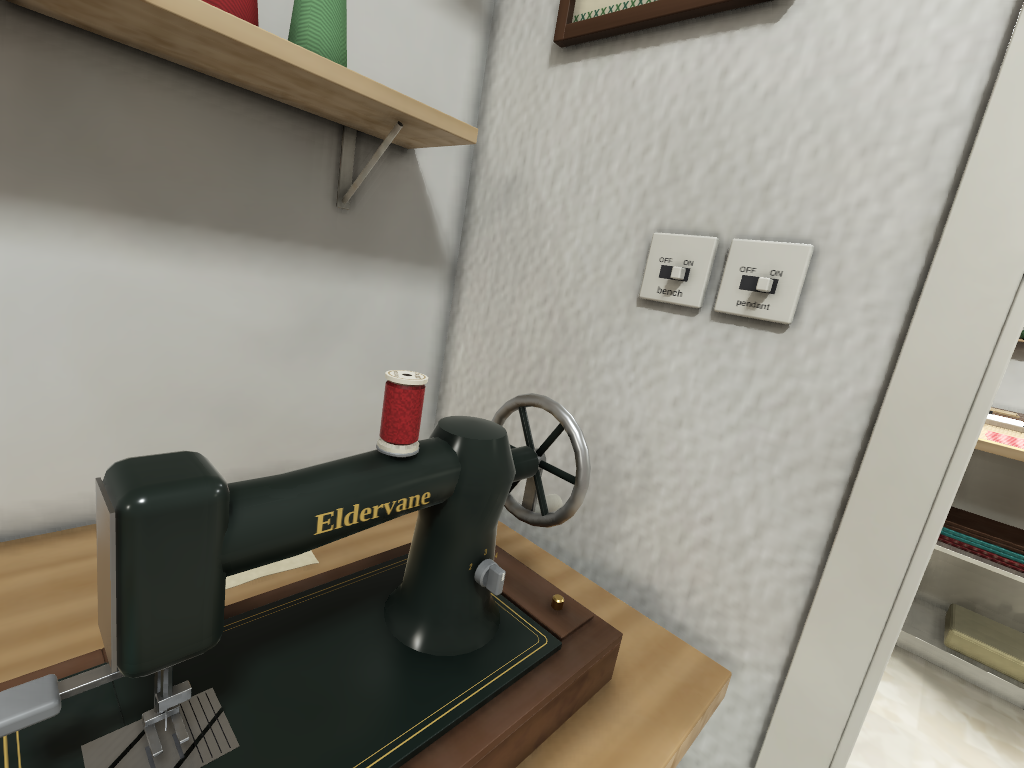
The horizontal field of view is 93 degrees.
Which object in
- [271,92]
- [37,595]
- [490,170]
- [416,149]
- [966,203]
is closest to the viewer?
[966,203]

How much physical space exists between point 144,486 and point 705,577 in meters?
0.59

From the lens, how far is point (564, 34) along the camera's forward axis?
68.4 centimetres

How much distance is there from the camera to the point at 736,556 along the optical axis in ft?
1.89

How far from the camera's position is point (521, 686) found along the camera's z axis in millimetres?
400

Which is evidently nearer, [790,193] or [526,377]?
[790,193]

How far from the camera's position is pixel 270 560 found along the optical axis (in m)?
0.29

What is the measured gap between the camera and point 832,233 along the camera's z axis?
49.6 centimetres

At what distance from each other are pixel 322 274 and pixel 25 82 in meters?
0.34

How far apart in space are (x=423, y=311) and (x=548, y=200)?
0.29m

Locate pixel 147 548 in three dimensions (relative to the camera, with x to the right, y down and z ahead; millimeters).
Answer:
(-177, 80, 236)

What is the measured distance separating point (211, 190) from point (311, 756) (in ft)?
1.96

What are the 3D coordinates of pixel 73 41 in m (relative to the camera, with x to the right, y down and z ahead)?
(-0.430, -0.336, 0.476)

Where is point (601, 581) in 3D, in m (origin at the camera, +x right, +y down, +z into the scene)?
(0.130, 0.287, 0.707)

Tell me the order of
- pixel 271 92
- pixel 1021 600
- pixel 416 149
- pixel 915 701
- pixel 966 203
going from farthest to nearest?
pixel 1021 600 > pixel 915 701 > pixel 416 149 > pixel 271 92 > pixel 966 203

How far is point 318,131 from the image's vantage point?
0.66m

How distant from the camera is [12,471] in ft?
1.74

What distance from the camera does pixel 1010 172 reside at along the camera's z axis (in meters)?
0.40

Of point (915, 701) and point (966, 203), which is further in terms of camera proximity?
point (915, 701)

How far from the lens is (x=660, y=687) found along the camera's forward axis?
0.50 meters

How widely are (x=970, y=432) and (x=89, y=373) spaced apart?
89.4cm

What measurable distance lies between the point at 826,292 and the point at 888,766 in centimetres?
164.3

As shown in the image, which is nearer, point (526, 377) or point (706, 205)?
point (706, 205)
